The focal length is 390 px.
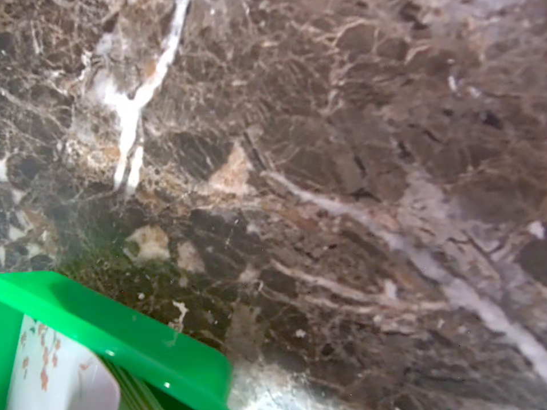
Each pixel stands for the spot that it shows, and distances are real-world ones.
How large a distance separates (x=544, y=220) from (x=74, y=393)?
0.126 meters

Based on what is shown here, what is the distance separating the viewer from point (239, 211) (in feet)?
0.397

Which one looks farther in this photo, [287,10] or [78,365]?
[287,10]

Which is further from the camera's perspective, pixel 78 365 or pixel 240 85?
pixel 240 85

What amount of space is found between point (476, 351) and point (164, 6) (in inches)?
5.13

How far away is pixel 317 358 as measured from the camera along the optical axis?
12.0 centimetres

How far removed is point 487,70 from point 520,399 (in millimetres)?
80

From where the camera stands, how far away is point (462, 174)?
0.376ft

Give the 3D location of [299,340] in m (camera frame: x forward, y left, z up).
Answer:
(0.120, -0.007, -0.039)

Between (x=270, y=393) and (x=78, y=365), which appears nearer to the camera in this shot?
(x=78, y=365)

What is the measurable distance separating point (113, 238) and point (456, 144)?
0.105m

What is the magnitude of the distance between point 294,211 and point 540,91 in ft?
0.213

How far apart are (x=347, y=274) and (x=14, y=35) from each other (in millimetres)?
139

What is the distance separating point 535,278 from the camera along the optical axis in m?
0.114

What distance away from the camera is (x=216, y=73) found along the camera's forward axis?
0.395ft

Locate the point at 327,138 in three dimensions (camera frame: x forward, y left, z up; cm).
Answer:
(11.8, -1.4, 1.7)

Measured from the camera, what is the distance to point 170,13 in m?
0.121

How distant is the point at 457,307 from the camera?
4.55 inches

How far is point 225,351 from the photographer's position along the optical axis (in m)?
0.123

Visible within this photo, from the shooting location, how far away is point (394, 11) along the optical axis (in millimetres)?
115

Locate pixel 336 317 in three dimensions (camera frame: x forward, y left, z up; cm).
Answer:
(11.9, -1.7, -3.1)
